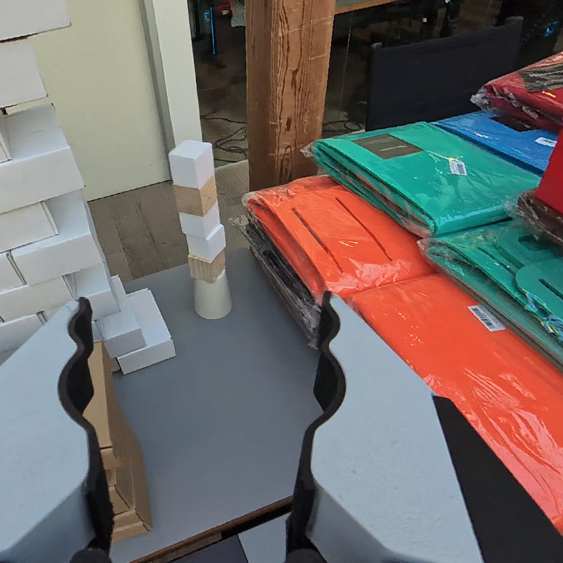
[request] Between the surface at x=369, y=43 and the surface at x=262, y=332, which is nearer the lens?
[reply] surface at x=262, y=332
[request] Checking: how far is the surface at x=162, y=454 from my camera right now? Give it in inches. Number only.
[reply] 24.6
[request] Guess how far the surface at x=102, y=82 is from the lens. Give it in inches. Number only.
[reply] 88.3
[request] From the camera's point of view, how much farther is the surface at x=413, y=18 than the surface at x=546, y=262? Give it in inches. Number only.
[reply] 102.2
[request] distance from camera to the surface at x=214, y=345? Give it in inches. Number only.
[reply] 31.4
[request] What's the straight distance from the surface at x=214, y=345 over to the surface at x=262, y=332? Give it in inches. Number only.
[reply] 3.9
